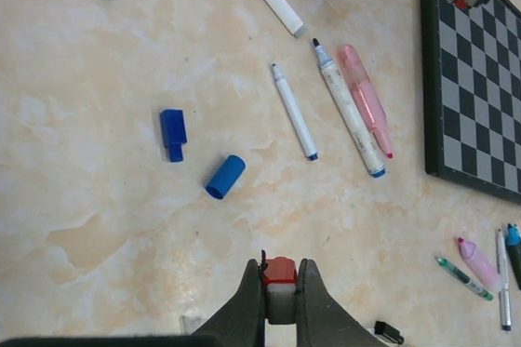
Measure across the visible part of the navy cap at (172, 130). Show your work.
Real span ≈ 3.3 cm
Opposite edges: (170, 109), (177, 161)
Span in pixels = √((177 - 170)² + (161 - 109)²) = 52 px
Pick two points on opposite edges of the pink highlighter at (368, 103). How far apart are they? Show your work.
Real span ≈ 11.7 cm
Opposite edges: (343, 45), (392, 157)
Span in pixels = √((392 - 343)² + (157 - 45)²) = 122 px
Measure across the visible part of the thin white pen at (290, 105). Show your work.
Real span ≈ 8.5 cm
Opposite edges: (273, 64), (314, 160)
Span in pixels = √((314 - 273)² + (160 - 64)²) = 104 px
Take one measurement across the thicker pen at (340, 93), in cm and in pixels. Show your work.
Real span ≈ 13.8 cm
Opposite edges: (314, 38), (380, 175)
Span in pixels = √((380 - 314)² + (175 - 38)²) = 152 px
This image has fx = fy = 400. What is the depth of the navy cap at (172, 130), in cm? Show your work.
Distance from the camera = focal length × real span / span in pixels = 400 × 3.3 / 52 = 25.4 cm
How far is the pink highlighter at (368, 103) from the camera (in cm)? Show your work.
Distance from the camera = focal length × real span / span in pixels = 400 × 11.7 / 122 = 38.4 cm
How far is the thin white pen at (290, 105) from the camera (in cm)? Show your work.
Distance from the camera = focal length × real span / span in pixels = 400 × 8.5 / 104 = 32.7 cm
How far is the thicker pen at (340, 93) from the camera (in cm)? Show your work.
Distance from the camera = focal length × real span / span in pixels = 400 × 13.8 / 152 = 36.3 cm
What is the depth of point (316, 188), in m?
0.347
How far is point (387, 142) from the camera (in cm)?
39.8
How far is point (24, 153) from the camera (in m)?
0.218
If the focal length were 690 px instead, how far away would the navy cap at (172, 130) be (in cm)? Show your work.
Distance from the camera = focal length × real span / span in pixels = 690 × 3.3 / 52 = 43.8 cm
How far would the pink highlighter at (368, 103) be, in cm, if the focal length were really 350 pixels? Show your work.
Distance from the camera = focal length × real span / span in pixels = 350 × 11.7 / 122 = 33.6 cm
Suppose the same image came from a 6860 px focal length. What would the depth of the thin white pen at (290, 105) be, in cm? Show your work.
Distance from the camera = focal length × real span / span in pixels = 6860 × 8.5 / 104 = 560.7 cm
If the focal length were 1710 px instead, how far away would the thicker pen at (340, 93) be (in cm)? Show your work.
Distance from the camera = focal length × real span / span in pixels = 1710 × 13.8 / 152 = 155.2 cm
